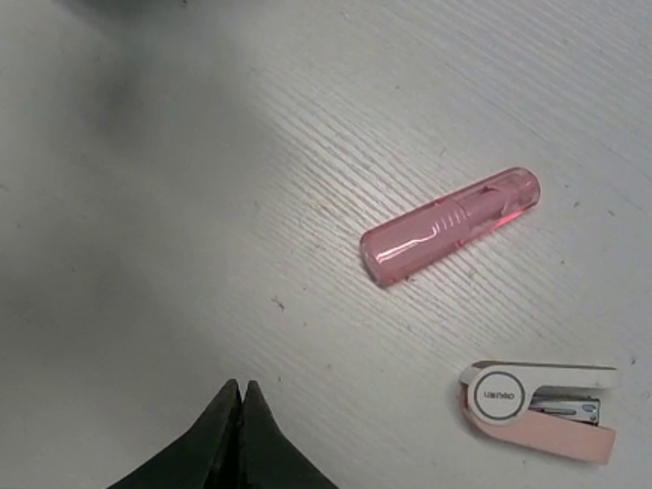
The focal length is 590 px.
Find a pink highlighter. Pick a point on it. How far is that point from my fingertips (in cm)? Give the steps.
Where the fingertips would meet: at (241, 395), depth ≈ 14.9 cm
Pink highlighter: at (397, 248), depth ≈ 27.1 cm
Forward = object depth − fingertip depth = 27.1 − 14.9 = 12.2 cm
Right of the fingertips ≈ 6.7 cm
Down from the fingertips ≈ -5.4 cm
Straight-line distance = √(forward² + right² + down²) = √(12.2² + 6.7² + (-5.4)²) = 14.9 cm
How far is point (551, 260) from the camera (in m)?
0.273
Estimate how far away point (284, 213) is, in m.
0.291
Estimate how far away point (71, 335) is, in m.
0.305
